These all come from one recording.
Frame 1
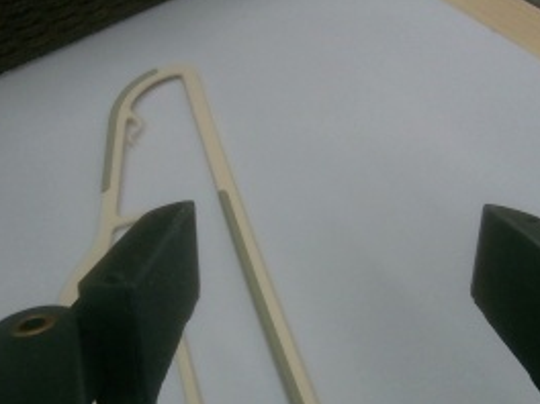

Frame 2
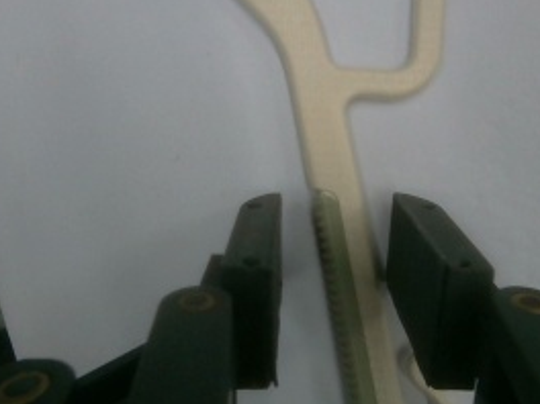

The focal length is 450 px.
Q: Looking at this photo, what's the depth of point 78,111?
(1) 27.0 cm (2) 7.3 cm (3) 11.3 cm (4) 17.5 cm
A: 3
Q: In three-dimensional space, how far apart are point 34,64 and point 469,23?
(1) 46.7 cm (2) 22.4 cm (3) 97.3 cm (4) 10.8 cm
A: 4
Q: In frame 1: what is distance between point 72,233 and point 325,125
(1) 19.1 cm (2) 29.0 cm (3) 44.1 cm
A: 1
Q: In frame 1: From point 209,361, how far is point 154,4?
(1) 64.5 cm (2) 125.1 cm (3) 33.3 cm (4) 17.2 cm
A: 3
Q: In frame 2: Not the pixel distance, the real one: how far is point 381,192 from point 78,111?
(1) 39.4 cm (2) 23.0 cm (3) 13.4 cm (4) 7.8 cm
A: 4
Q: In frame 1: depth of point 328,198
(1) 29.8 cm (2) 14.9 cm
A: 1
